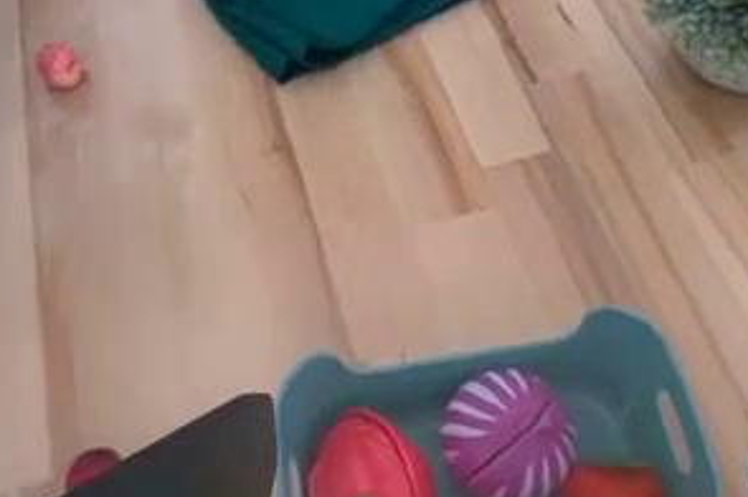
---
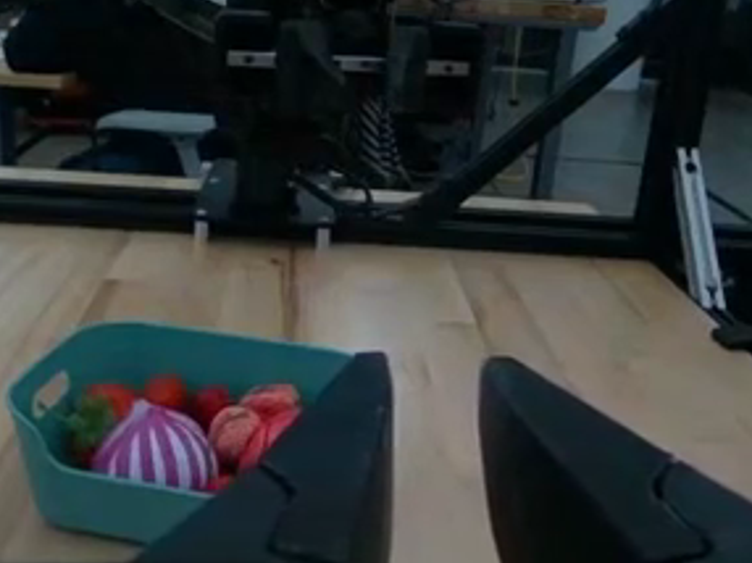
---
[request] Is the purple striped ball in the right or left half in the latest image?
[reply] Left
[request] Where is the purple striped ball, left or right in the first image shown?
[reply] Right
